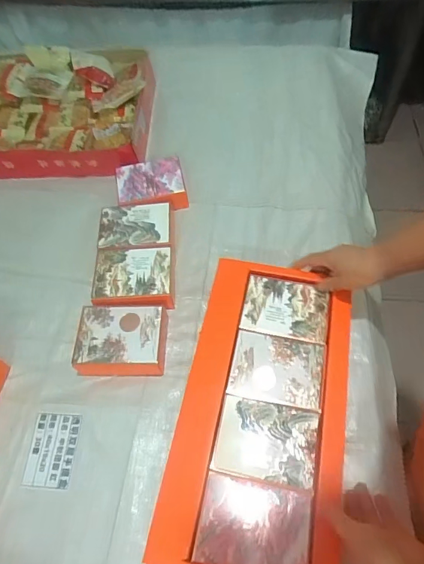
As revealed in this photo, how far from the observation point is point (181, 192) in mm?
744

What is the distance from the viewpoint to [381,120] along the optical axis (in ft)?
5.68

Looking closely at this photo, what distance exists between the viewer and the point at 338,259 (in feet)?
1.94

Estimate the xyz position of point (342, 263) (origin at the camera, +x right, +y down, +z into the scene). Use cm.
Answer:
(18.8, -2.7, 58.1)

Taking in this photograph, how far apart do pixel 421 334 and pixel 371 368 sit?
0.88 m

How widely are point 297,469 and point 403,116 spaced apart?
1.75 m

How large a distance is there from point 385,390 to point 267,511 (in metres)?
0.24

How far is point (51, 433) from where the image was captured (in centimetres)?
58.1

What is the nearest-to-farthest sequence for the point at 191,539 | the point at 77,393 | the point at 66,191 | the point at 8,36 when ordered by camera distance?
the point at 191,539
the point at 77,393
the point at 66,191
the point at 8,36

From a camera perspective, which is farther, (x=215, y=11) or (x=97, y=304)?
(x=215, y=11)

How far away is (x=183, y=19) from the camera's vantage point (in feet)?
3.96

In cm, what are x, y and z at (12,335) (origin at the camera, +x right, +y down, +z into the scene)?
(-32.5, 8.6, 66.3)

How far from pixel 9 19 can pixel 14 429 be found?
1273 millimetres

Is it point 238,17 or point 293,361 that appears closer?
point 293,361

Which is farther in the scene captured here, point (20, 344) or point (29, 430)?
point (20, 344)

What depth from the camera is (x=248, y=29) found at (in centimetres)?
125.4

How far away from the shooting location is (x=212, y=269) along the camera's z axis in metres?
0.71

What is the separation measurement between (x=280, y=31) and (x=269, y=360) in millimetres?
1137

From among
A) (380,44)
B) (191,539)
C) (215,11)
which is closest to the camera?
(191,539)

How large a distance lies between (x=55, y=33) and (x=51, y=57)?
0.58 metres

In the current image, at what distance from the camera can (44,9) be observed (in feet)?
3.88

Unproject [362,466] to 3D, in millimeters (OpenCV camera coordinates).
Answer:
(198, 243, 540)

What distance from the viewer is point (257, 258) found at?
72.7 cm
